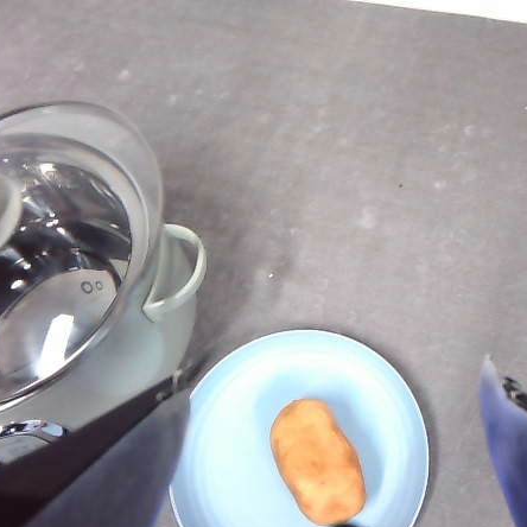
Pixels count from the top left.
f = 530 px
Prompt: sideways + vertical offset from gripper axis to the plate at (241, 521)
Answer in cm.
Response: 7.2 to the left and 24.7 down

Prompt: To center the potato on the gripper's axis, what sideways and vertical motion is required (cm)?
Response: 1.4 to the left and 18.0 down

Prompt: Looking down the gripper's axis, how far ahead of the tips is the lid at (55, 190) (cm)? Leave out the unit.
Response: 32.3

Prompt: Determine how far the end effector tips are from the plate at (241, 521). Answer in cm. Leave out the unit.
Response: 32.7

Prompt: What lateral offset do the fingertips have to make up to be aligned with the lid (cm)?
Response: 22.9 to the left

